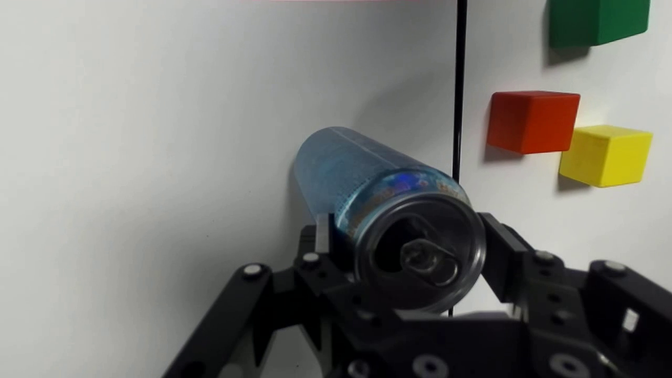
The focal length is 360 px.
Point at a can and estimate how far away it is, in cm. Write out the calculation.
Position in the image: (409, 226)
Endpoints: (354, 259), (425, 164)
Apparent size = sqrt((425 - 354)**2 + (259 - 164)**2) = 119 px
True size ~ 4.9 cm
Depth = focal length * true size / apparent size = 360 * 4.9 / 119 = 14.8 cm
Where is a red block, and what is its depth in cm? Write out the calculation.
Position in the image: (533, 114)
Endpoints: (530, 153), (535, 90)
Apparent size = sqrt((535 - 530)**2 + (153 - 90)**2) = 63 px
True size ~ 5.2 cm
Depth = focal length * true size / apparent size = 360 * 5.2 / 63 = 29.7 cm
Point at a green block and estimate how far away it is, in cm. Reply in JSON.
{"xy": [591, 22], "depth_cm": 29.1}
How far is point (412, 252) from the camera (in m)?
0.144
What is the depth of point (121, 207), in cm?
29.5
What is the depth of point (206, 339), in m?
0.086
